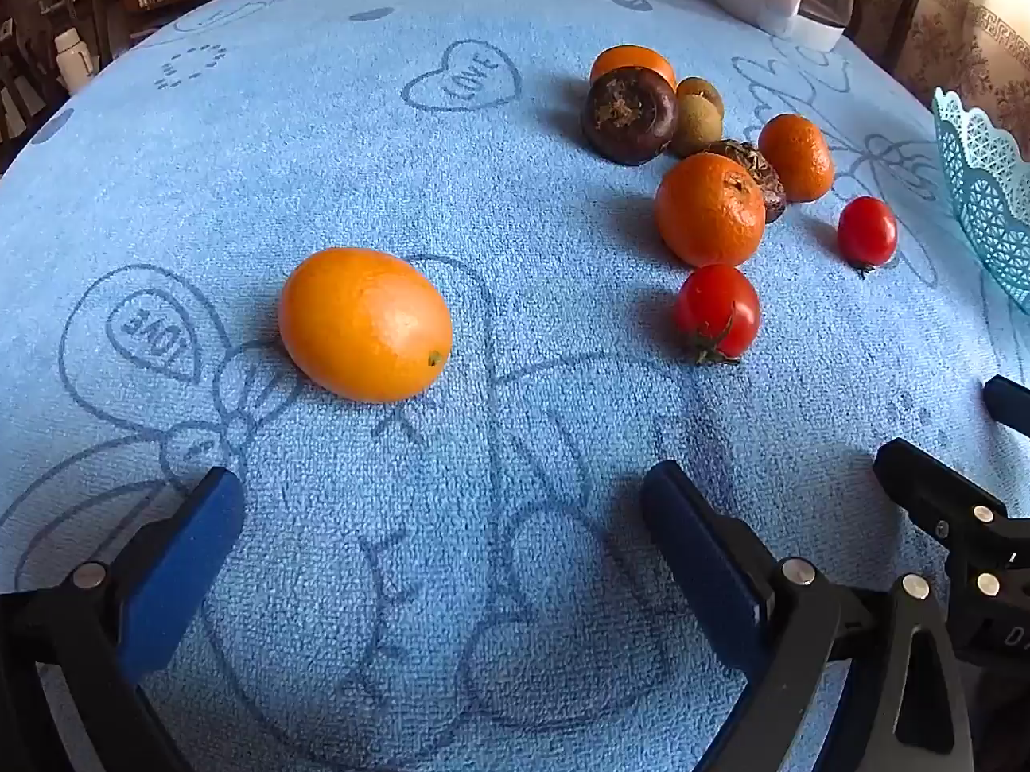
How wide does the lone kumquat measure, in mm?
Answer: roughly 41 mm
